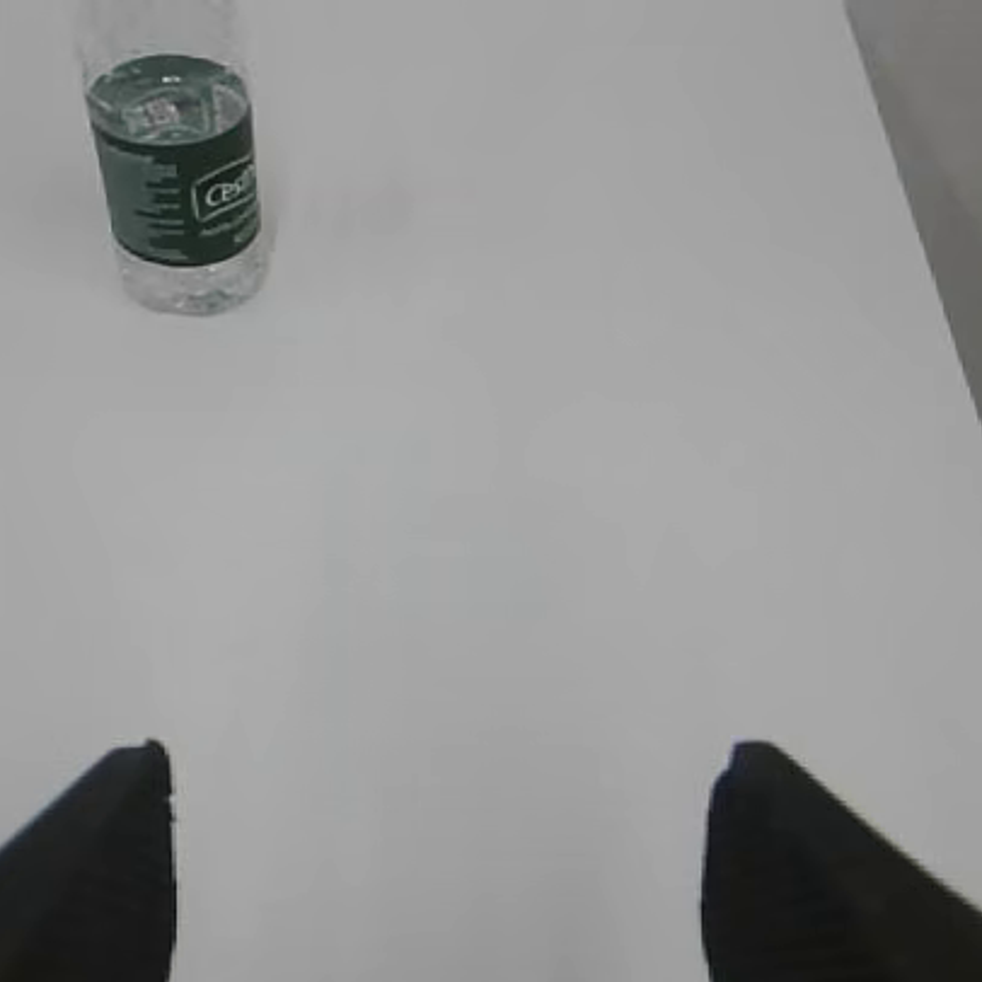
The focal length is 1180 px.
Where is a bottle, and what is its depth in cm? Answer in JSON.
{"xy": [170, 168], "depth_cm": 42.3}
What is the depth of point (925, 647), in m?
0.40
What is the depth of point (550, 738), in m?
0.38
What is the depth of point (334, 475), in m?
0.44
